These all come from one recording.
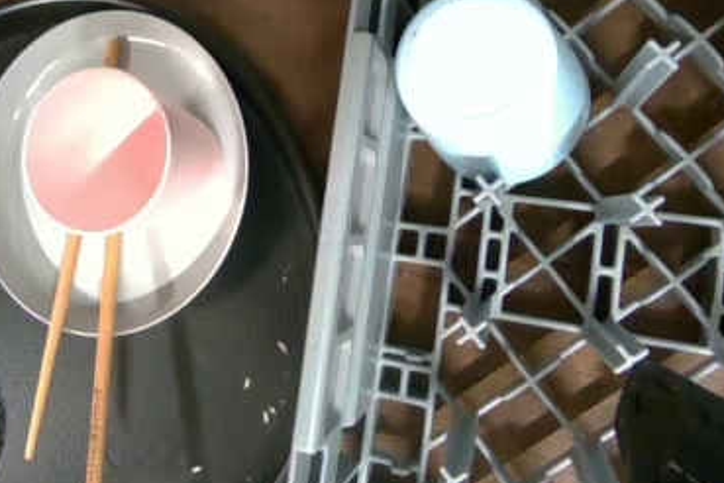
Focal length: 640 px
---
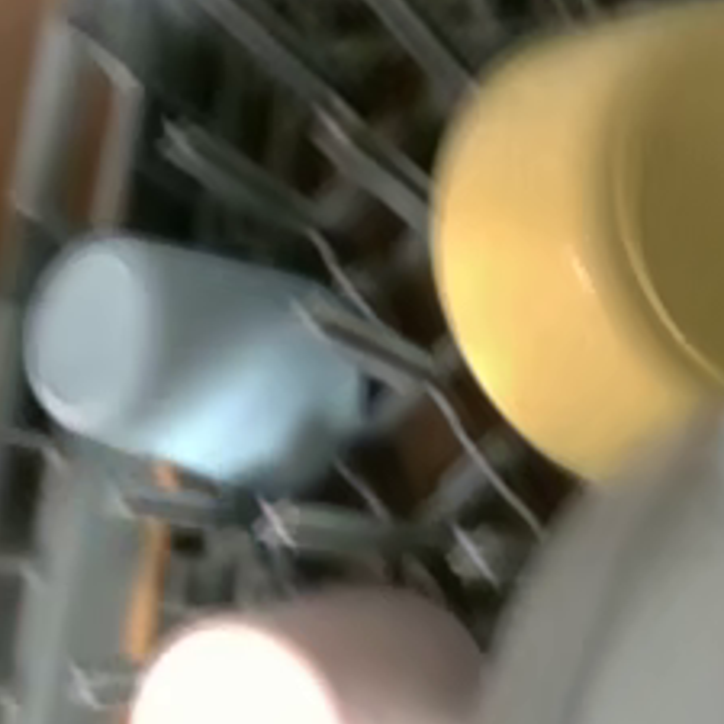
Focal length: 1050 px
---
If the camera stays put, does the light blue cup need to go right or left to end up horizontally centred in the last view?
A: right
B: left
A
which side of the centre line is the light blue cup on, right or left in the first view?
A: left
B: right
B
